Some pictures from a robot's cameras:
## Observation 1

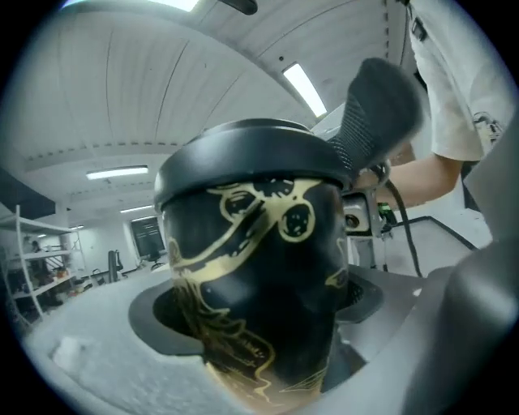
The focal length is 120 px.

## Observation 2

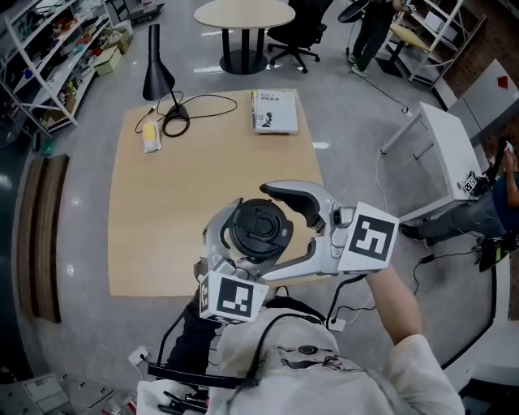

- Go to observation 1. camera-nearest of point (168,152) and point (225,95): point (225,95)
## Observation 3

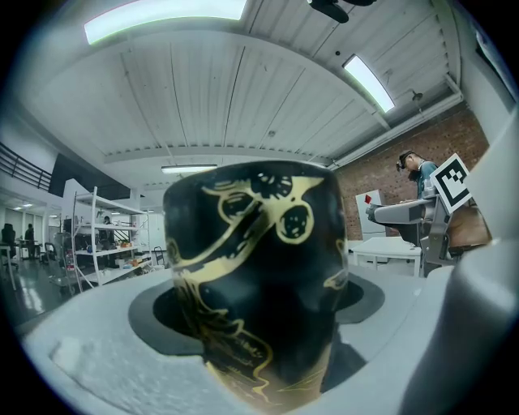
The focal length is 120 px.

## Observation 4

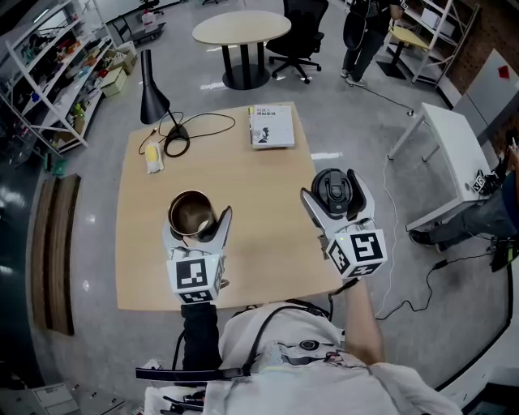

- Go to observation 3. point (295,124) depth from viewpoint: 1.87 m
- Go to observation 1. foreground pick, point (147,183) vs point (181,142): point (181,142)
